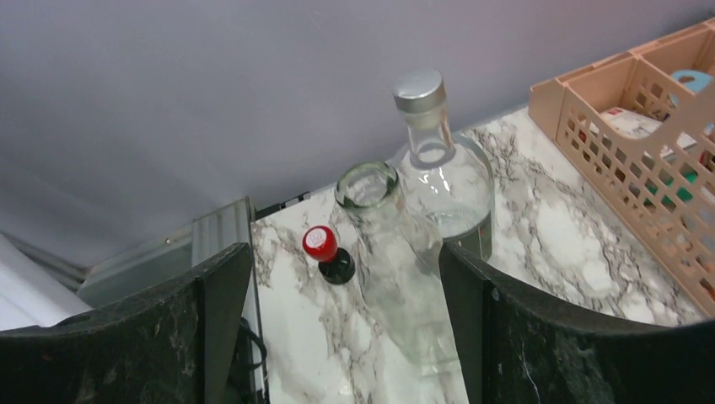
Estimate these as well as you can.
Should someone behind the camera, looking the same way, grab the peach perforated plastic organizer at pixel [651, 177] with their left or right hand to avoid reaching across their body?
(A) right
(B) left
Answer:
(A) right
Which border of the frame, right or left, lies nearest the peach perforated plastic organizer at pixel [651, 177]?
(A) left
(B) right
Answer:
(B) right
